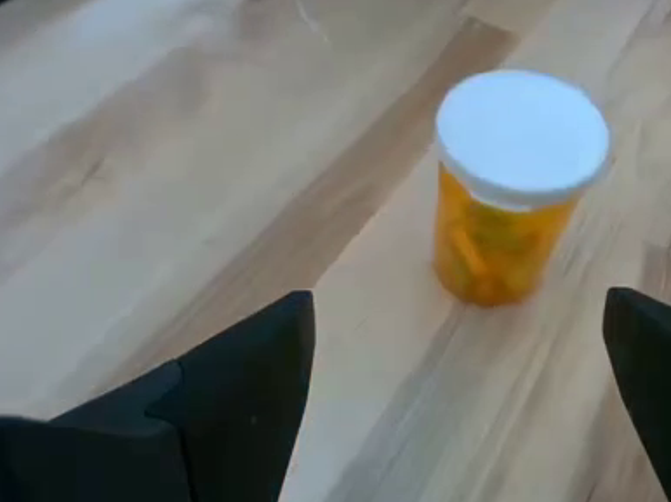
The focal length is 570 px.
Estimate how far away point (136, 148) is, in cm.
23.2
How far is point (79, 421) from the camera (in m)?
0.061
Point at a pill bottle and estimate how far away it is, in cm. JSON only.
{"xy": [524, 136], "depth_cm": 15.6}
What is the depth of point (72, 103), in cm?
24.6
